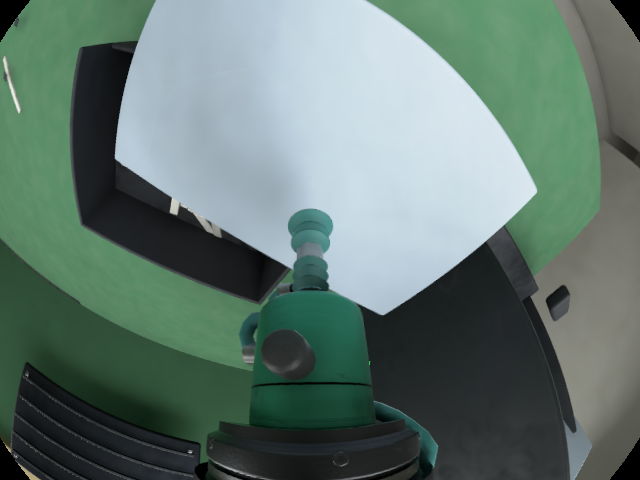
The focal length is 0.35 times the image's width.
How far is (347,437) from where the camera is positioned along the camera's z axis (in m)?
0.034

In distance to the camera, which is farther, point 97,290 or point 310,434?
point 97,290

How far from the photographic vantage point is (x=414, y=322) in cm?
29.8

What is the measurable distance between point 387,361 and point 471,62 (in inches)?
16.36

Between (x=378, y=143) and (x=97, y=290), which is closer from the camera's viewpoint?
(x=378, y=143)

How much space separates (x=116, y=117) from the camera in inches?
6.42

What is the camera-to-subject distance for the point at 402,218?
17.1cm

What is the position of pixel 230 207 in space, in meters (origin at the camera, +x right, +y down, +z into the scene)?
(-0.077, -0.028, 0.184)

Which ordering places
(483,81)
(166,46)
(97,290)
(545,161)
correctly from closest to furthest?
(166,46) < (483,81) < (545,161) < (97,290)

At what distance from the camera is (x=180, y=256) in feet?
0.829

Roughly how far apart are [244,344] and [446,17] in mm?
312

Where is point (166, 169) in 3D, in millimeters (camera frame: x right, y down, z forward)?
(-139, -64, 166)

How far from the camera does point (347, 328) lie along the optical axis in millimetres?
65

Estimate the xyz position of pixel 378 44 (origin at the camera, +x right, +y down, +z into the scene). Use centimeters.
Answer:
(3.5, -11.8, 9.8)

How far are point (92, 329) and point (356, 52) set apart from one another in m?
1.544

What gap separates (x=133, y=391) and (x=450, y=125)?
1470 millimetres

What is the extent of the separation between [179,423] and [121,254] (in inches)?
41.28

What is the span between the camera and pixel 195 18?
0.283 ft

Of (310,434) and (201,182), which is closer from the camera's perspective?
(310,434)

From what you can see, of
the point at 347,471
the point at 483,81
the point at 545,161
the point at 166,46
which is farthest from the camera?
the point at 545,161

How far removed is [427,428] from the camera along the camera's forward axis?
19.2 centimetres

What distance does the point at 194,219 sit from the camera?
0.288m

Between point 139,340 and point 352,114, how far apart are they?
1430 mm
